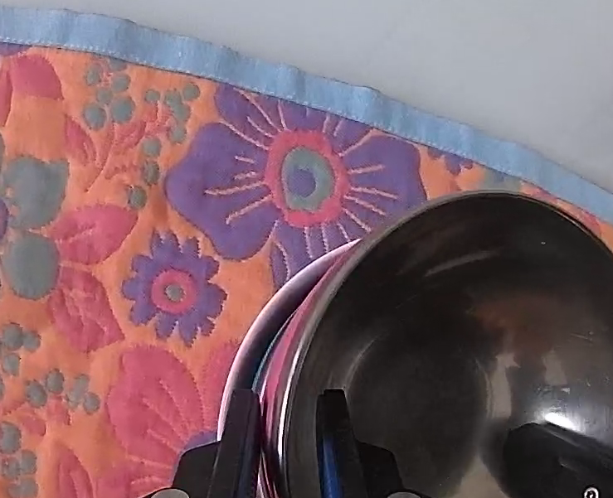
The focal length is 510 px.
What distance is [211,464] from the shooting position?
0.291 ft

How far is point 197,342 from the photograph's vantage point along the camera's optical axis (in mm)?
193

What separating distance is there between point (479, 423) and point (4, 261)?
184 millimetres

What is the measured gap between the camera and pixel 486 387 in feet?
0.50

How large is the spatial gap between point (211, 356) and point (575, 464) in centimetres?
13.8

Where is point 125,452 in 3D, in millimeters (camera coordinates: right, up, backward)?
(-70, -79, -178)

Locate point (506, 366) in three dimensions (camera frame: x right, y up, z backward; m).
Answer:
(0.064, -0.037, -0.152)

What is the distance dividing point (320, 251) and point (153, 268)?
6.9 centimetres

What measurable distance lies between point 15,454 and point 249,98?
0.18 m

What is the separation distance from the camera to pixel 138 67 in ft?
0.67

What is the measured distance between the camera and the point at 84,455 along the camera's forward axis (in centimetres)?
17.3

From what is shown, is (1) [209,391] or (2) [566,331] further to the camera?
(1) [209,391]

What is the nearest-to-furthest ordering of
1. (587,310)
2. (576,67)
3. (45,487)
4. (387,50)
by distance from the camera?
1. (587,310)
2. (45,487)
3. (387,50)
4. (576,67)

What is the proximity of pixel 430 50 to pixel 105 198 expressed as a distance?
185mm

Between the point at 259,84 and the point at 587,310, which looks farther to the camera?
the point at 259,84

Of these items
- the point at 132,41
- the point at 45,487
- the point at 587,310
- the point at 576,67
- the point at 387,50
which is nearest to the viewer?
the point at 587,310

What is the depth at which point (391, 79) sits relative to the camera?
247 mm

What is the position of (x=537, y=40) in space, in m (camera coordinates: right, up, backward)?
(0.153, 0.139, -0.293)

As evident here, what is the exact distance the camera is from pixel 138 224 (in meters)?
0.19

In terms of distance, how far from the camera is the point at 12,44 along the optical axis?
0.619 ft

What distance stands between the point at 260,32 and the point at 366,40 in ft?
0.18

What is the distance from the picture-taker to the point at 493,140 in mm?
257

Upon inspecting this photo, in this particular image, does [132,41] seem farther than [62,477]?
Yes
